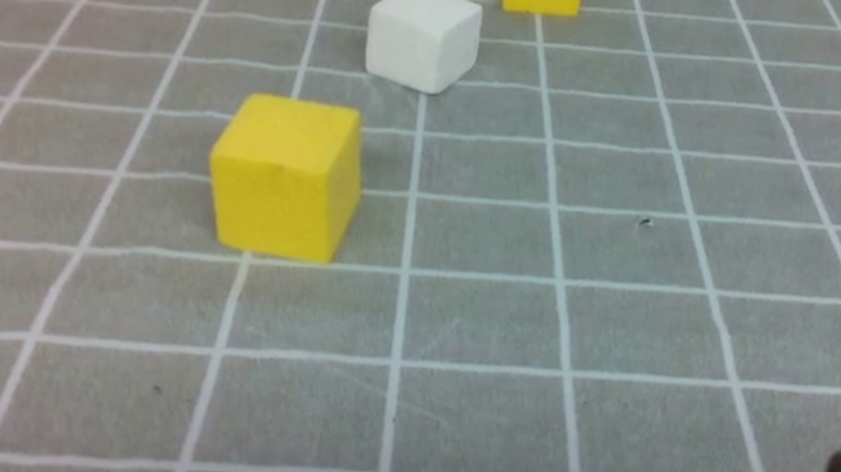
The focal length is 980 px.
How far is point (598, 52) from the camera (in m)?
0.427
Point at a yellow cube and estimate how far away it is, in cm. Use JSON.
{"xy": [286, 156], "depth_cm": 28.3}
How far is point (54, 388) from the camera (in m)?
0.255
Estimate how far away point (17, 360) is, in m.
0.261
